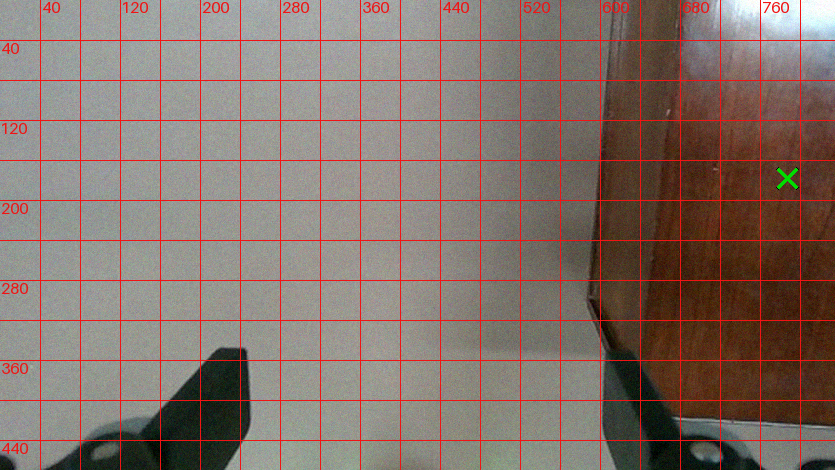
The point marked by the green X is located 34.8 cm from the end effector's fingertips.
